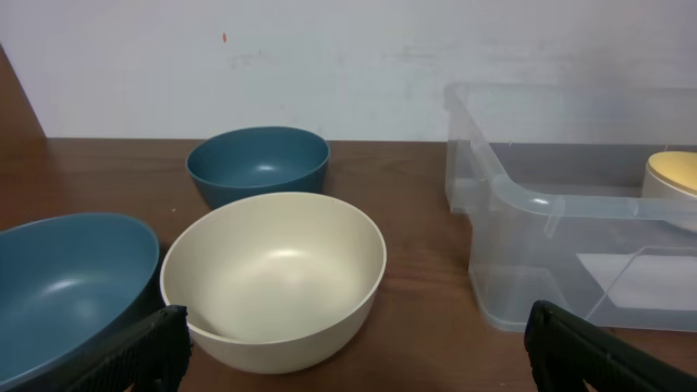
> What's the range from the camera to the blue cup near [265, 159]? Round it. Write numbers in words.
forty-eight centimetres
> Align with the blue cup near [265, 159]: left or right?
left
